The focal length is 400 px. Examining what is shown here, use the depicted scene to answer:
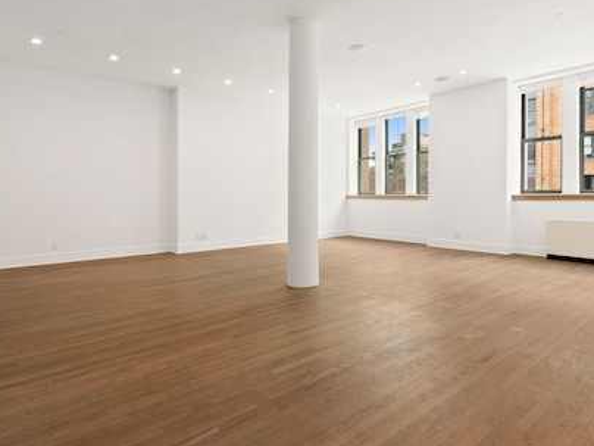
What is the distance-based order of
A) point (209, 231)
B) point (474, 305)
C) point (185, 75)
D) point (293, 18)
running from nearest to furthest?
1. point (474, 305)
2. point (293, 18)
3. point (185, 75)
4. point (209, 231)

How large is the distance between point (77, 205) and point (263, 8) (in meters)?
4.94

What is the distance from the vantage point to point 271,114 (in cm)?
932

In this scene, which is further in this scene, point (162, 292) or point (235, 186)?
point (235, 186)

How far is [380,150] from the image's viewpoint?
10288mm

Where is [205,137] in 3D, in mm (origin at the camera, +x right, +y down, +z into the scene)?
(-1840, -1780, 8399)

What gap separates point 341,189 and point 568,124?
5677 mm

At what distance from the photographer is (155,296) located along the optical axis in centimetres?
470

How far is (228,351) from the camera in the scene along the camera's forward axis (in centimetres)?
301

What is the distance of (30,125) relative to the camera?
272 inches

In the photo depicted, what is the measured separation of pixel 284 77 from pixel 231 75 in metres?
0.93

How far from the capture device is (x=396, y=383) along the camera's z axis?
2.36 meters

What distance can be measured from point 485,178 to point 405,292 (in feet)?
13.3

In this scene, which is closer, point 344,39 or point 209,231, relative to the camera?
point 344,39

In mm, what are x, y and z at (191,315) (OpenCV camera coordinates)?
(-950, 849, 3916)

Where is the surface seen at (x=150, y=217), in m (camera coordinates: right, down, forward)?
(-2.78, -0.14, 8.13)

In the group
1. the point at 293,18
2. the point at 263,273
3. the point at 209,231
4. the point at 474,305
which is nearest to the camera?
the point at 474,305

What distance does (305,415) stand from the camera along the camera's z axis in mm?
2077

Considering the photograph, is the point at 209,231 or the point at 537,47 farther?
the point at 209,231

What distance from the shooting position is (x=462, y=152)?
7746mm

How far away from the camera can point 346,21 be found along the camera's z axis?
4.66m

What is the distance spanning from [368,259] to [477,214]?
99.8 inches

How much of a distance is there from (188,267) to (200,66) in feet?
10.7
